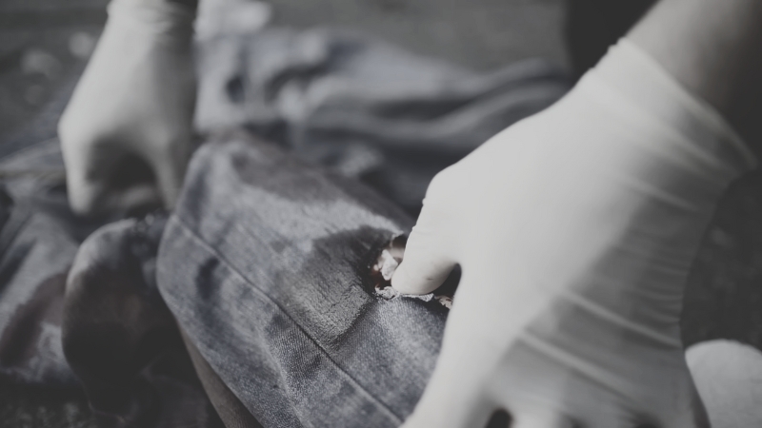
teleop here, will the torn denim hole fit between the pads at 6 centimetres open? Return JSON.

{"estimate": true}

the glove cuff at [671, 105] vs the torn denim hole, which is further away
Return JSON.

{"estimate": "torn denim hole"}

